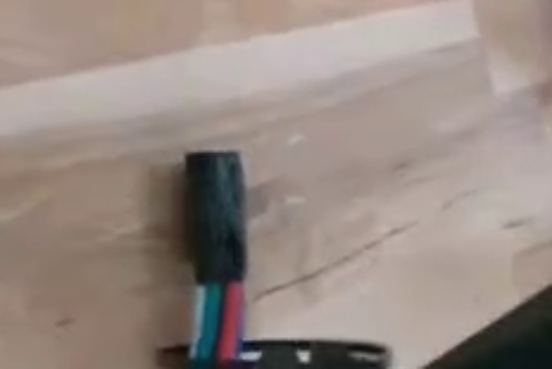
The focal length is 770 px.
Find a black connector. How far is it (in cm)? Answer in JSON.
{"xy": [215, 170], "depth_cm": 21.6}
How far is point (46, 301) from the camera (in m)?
0.193
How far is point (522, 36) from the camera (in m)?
0.352
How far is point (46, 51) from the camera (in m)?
0.197
